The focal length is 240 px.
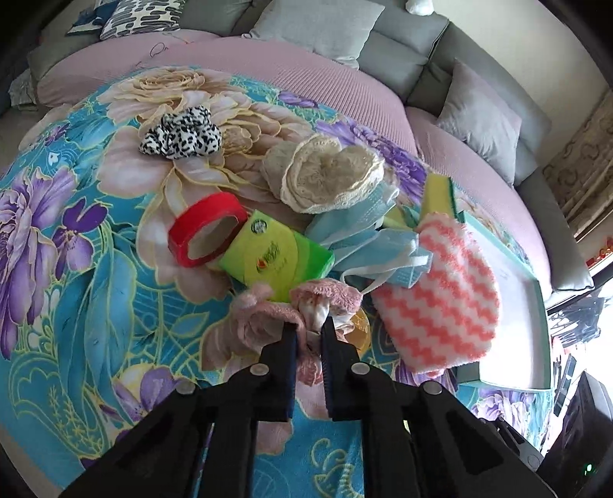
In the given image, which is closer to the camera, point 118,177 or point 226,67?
point 118,177

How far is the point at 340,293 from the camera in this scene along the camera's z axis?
0.383 feet

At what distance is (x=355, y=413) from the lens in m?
0.06

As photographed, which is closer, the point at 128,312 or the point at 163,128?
the point at 128,312

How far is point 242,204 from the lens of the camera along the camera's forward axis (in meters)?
0.19

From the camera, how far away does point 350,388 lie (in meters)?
0.07

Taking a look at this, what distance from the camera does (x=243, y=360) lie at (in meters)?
0.13

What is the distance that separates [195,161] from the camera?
19.6 centimetres

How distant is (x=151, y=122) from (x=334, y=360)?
29.1 centimetres

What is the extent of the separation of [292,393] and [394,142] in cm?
45.2

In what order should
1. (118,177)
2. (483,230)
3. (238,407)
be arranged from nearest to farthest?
(238,407) → (118,177) → (483,230)

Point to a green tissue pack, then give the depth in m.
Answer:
(275, 259), 0.141 m

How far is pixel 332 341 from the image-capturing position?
0.314ft

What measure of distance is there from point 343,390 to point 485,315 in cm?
13.8

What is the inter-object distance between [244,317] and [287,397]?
5.8 centimetres

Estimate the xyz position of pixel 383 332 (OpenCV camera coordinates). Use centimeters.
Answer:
(6.4, 6.8, 17.8)

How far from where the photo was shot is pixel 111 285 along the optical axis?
120 mm

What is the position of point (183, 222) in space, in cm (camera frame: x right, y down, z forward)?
(-7.1, -1.6, 12.3)
